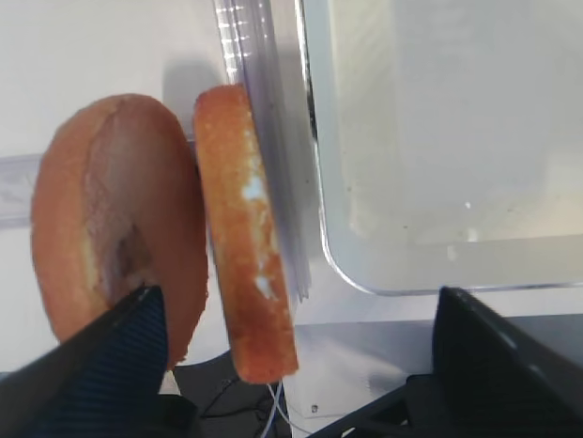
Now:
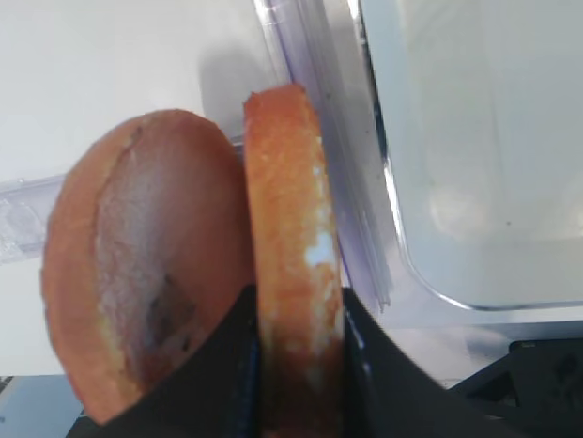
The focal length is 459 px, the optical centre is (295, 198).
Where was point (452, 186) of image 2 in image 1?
[365, 193]
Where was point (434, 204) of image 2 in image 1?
[349, 208]
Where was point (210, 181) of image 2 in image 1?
[169, 162]
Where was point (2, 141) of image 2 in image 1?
out of view
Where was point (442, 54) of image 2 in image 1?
[362, 85]
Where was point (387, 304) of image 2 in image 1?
[305, 297]
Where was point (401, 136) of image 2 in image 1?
[327, 147]
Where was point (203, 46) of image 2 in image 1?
[170, 55]
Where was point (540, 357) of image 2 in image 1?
[431, 386]
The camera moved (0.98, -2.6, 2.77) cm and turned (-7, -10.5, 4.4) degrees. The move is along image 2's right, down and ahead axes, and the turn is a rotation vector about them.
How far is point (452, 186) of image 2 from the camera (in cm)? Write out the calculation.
Match in image 1: (365, 193)
Lens distortion: small
Without the rotation = (365, 193) rotated by (7, 10.5, -4.4) degrees = (453, 126)
Parallax in y = 126 - 186 = -60 px
Pixels from centre = 126 - 198 = -72 px
Depth = (focal length * move down - pixels from centre * move ahead) / parallax = (459 * (-2.6) - (-72) * 2.77) / (-60) = (-1193.4 - (-199.44)) / (-60) = -993.96 / (-60) = 16.6 cm
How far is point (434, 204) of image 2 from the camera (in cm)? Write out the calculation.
Match in image 1: (349, 208)
Lens distortion: small
Without the rotation = (349, 208) rotated by (7, 10.5, -4.4) degrees = (436, 143)
Parallax in y = 143 - 204 = -61 px
Pixels from centre = 143 - 198 = -55 px
Depth = (focal length * move down - pixels from centre * move ahead) / parallax = (459 * (-2.6) - (-55) * 2.77) / (-61) = (-1193.4 - (-152.35)) / (-61) = -1041.05 / (-61) = 17.1 cm
